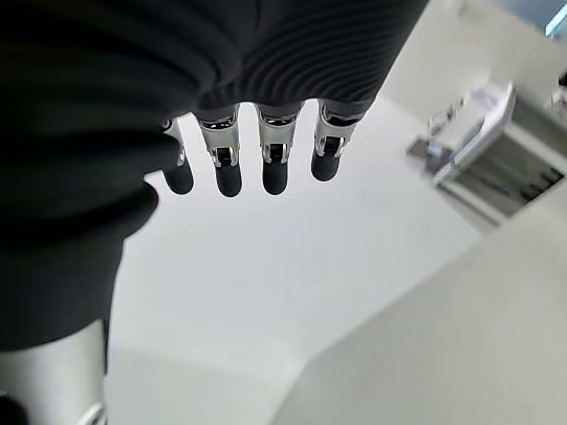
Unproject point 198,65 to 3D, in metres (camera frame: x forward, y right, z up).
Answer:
(0.058, -0.015, 0.026)

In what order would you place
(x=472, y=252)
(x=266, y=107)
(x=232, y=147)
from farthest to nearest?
1. (x=472, y=252)
2. (x=232, y=147)
3. (x=266, y=107)

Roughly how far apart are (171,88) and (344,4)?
0.114ft

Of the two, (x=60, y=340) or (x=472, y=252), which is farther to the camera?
(x=472, y=252)

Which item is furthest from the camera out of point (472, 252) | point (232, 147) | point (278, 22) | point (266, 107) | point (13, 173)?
point (472, 252)

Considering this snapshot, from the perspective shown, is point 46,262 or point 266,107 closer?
point 46,262

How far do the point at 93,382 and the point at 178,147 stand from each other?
0.051 m

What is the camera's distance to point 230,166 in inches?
6.38

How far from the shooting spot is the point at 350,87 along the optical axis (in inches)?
3.38

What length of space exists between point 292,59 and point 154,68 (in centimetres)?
3.2

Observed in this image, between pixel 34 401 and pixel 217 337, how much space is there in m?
0.769

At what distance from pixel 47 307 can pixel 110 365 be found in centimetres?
75.2

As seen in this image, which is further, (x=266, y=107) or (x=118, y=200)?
(x=266, y=107)

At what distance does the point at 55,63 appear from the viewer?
0.136 ft

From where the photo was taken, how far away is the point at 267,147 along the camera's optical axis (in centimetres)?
14.5

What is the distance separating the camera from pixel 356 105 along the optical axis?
97 mm

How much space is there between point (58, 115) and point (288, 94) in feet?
0.174

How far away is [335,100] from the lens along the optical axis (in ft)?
0.301

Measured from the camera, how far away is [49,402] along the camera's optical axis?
0.056 meters

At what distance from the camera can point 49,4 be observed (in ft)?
0.138

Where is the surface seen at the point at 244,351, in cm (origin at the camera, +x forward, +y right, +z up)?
(77.3, -9.2, -32.7)

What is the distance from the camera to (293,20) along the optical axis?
63mm

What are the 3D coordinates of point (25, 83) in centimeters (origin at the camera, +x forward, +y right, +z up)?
(4.1, -3.3, 1.6)
